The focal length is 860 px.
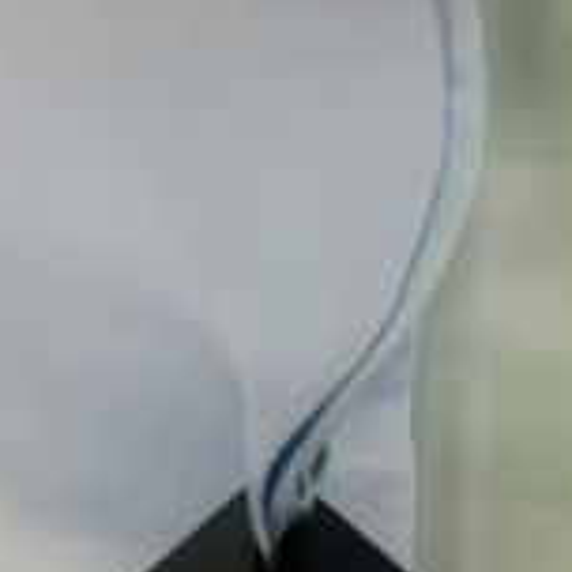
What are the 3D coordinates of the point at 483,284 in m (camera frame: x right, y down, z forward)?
(0.045, 0.000, 0.198)

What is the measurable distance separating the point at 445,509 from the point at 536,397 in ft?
0.148

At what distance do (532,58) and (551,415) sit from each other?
8.2cm

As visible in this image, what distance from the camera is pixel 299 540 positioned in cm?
15.9

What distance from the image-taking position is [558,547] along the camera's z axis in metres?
0.218

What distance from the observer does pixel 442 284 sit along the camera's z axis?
0.203m

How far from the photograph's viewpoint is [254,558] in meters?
0.155

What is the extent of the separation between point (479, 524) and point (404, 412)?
3.7cm

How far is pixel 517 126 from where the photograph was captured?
18.1cm

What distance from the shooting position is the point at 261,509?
0.178 metres

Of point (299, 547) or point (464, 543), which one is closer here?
point (299, 547)

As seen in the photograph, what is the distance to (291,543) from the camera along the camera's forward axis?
0.546ft

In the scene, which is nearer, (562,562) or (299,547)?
(299,547)

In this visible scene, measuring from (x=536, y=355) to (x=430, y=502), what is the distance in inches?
2.19

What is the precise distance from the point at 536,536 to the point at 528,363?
0.051m

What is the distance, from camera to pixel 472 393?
211mm

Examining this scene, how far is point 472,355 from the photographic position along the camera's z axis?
0.207 metres

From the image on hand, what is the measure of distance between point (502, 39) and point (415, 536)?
0.134m

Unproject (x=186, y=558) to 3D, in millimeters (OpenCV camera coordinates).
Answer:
(-17, 47, 145)

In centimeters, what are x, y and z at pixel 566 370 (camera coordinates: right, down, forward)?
(6.4, 1.9, 19.8)
